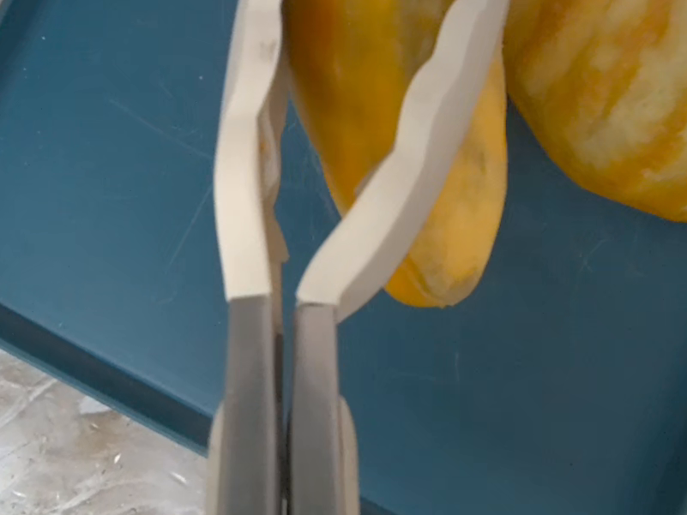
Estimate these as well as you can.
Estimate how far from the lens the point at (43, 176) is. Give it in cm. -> About 18.8 cm.
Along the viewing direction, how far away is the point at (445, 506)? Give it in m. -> About 0.193 m.
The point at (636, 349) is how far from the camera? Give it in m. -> About 0.211 m.
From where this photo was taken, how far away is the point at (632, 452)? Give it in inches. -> About 8.1 in.
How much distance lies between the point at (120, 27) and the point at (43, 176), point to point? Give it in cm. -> About 5.4 cm.
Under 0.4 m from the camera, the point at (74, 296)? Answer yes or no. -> Yes.
